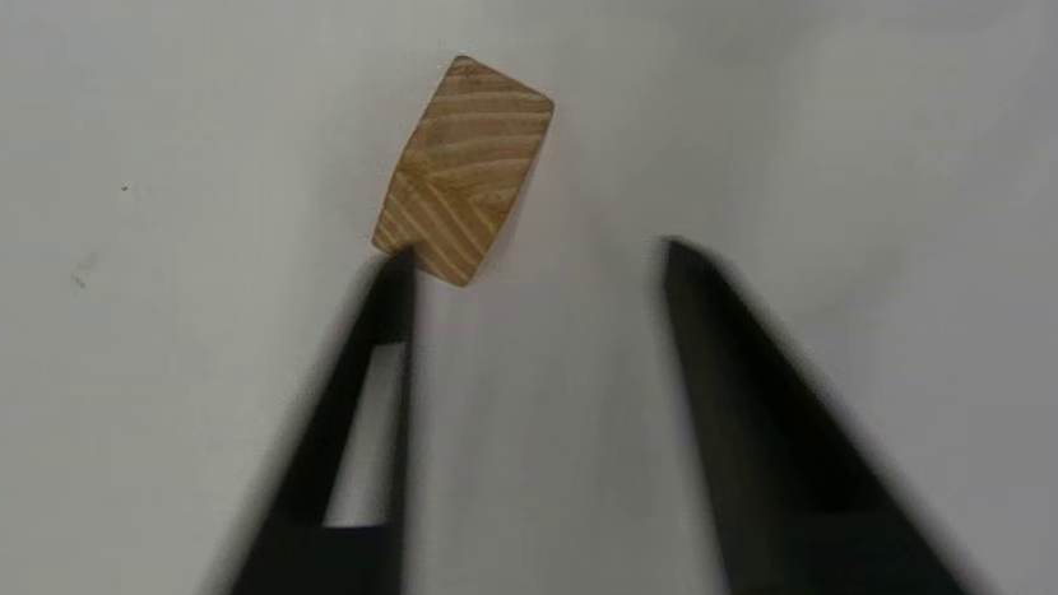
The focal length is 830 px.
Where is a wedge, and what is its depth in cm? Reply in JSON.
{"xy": [464, 168], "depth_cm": 16.8}
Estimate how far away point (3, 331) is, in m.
0.205
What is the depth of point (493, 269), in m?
0.195
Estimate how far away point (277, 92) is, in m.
0.186
